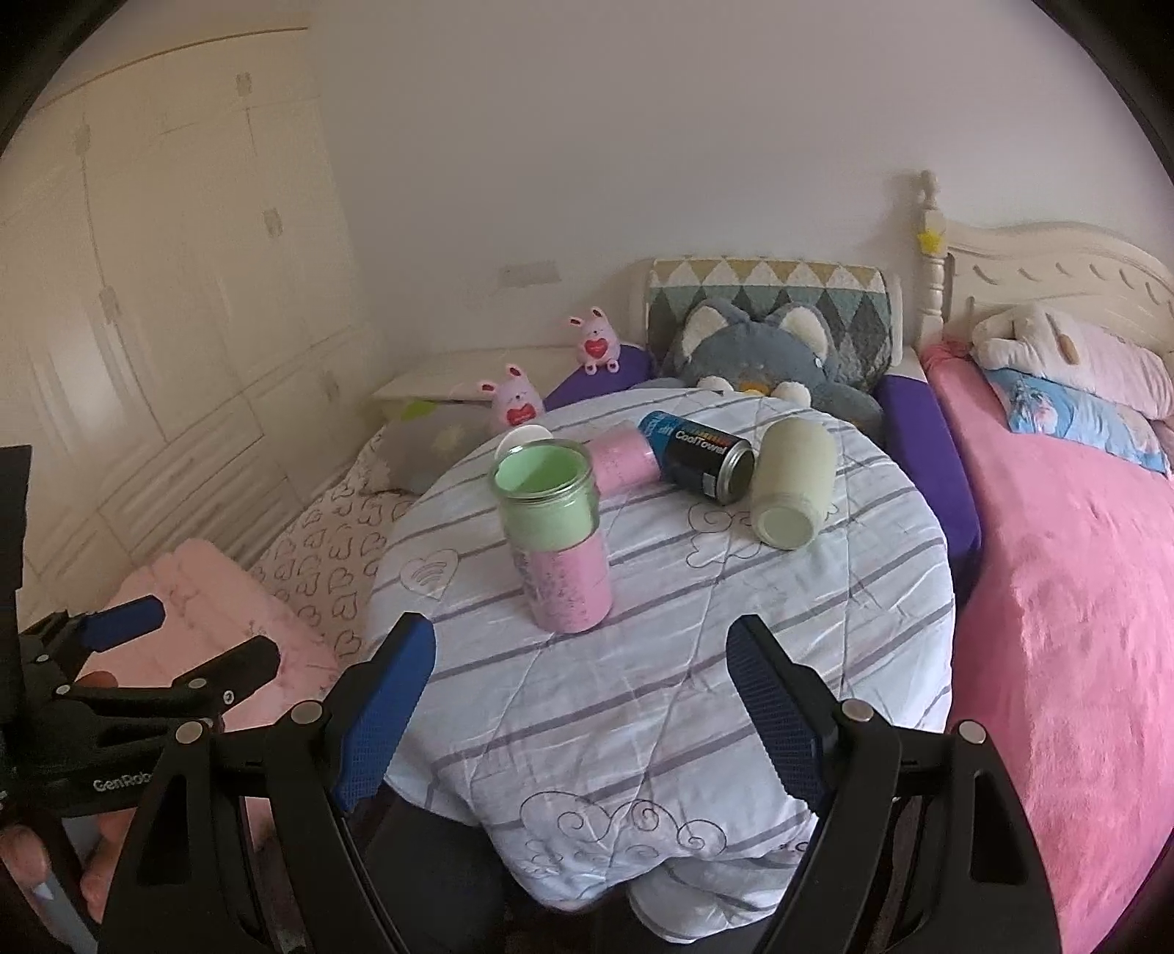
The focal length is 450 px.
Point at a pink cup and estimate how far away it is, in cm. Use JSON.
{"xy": [621, 455], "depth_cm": 43.1}
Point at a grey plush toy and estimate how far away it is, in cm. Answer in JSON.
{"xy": [780, 356], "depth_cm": 91.8}
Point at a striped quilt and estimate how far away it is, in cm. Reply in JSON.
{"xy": [609, 756], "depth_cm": 24.9}
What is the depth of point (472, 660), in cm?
32.7
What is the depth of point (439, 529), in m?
0.465
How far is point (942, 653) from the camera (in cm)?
24.8
